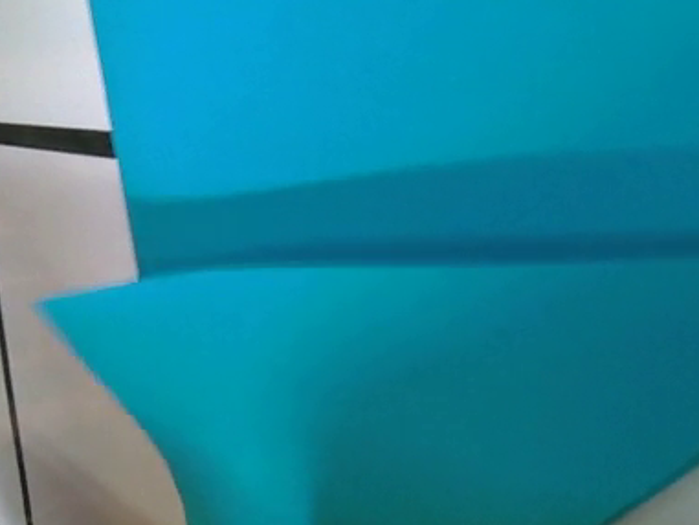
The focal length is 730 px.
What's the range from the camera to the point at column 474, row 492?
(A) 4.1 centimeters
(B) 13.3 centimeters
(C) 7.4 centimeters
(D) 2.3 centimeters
(C) 7.4 centimeters
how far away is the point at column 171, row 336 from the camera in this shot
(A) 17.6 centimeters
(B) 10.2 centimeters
(B) 10.2 centimeters
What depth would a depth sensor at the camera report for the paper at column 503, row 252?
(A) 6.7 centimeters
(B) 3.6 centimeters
(A) 6.7 centimeters
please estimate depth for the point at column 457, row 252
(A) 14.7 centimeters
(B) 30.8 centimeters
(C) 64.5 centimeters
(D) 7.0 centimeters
(D) 7.0 centimeters
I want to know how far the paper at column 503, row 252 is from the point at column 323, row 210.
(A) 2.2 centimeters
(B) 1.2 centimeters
(A) 2.2 centimeters
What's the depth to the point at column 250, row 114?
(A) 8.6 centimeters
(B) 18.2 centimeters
(A) 8.6 centimeters
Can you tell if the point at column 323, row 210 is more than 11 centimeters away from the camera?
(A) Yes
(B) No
(B) No
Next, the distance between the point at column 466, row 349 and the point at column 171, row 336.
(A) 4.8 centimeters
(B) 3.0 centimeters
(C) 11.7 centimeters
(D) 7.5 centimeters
(A) 4.8 centimeters
